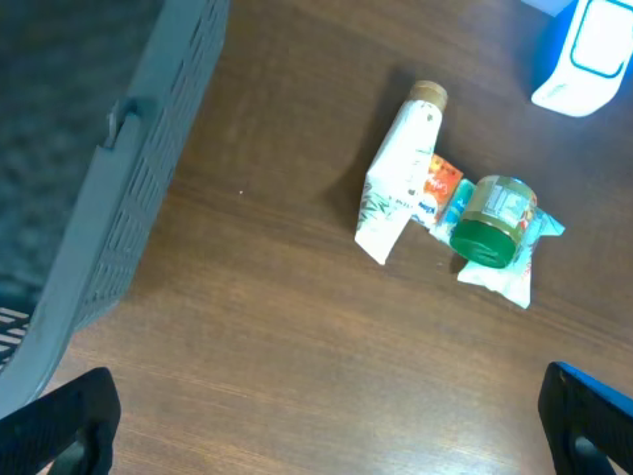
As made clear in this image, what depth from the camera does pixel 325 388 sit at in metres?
0.463

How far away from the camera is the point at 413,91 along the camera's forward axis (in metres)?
0.491

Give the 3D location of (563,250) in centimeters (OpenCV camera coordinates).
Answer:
(31.8, 1.6, 53.6)

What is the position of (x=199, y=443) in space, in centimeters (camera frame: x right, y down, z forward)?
(-11.8, 20.9, 43.5)

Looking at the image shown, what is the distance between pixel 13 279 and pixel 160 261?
0.127m

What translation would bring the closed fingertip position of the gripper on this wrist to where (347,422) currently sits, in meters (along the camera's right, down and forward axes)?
(0.031, 0.167, 0.367)

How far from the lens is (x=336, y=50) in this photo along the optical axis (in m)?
0.517

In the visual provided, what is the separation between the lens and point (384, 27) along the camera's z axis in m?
0.533

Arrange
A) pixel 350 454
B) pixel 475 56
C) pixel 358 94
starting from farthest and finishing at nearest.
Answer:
pixel 475 56 > pixel 358 94 > pixel 350 454

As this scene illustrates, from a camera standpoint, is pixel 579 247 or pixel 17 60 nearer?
pixel 17 60

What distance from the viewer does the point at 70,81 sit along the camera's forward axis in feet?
1.423

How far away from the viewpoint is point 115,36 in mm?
448

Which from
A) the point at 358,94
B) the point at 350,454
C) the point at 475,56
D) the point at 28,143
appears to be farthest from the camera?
the point at 475,56

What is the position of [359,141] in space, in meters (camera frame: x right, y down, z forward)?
(0.051, -0.113, 0.507)

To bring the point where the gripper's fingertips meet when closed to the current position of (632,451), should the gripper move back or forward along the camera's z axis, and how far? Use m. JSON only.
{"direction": "back", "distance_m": 0.031}

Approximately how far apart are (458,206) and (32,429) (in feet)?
1.520

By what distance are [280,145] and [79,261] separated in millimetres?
326

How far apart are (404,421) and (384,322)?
11.2 centimetres

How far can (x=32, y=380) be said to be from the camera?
0.181m

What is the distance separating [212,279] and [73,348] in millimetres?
148

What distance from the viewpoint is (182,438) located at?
43.3 centimetres

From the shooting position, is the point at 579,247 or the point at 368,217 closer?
the point at 368,217

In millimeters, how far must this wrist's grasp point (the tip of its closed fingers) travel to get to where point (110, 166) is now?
153

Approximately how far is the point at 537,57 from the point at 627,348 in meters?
0.404

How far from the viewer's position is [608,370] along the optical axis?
0.525 meters

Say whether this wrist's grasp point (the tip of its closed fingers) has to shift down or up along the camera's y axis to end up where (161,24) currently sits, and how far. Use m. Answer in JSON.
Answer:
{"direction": "up", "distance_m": 0.136}

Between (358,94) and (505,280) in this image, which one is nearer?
(505,280)
